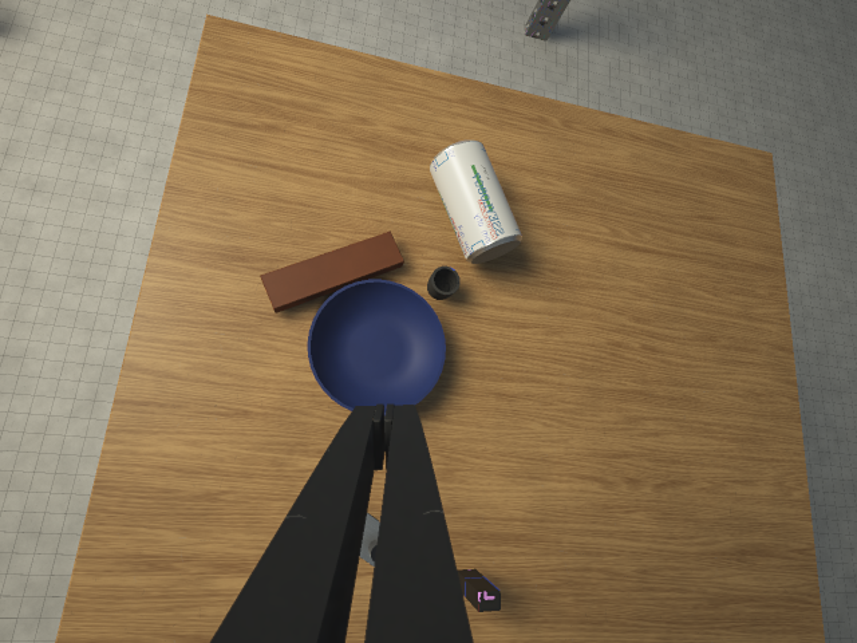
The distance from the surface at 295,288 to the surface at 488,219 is 211 mm.
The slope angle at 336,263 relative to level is 0 degrees.
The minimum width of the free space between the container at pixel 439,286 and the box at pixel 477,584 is 276 mm.
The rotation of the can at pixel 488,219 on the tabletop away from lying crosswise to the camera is 68 degrees.
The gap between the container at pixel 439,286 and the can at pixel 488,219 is 20 mm.
